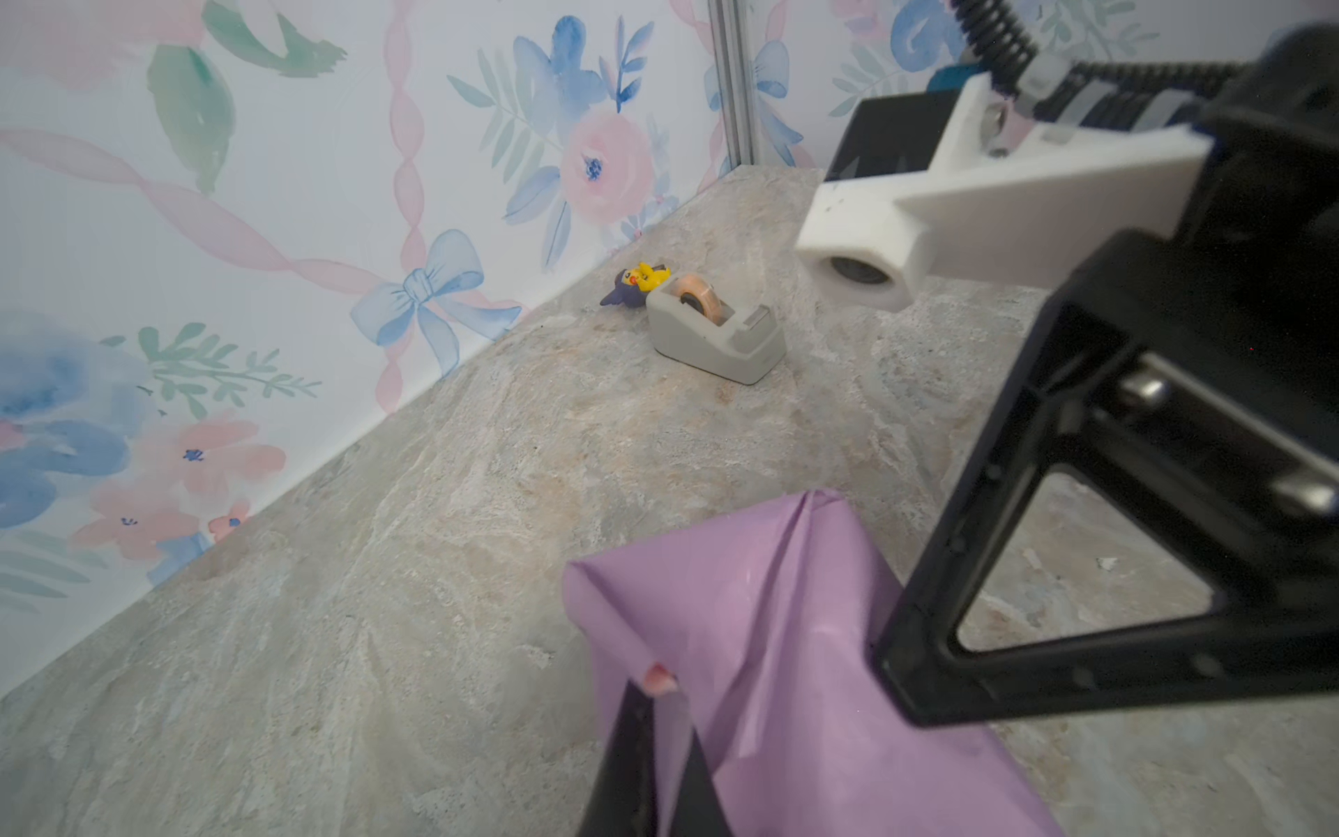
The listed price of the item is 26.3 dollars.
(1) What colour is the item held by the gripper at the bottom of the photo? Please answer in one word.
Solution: Purple
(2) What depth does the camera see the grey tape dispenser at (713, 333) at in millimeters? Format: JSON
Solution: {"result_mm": 378}
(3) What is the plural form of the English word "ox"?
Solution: Oxen
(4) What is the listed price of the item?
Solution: 26.3 dollars
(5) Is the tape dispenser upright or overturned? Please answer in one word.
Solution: Upright
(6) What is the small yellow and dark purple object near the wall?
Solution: A small bird-like toy figure
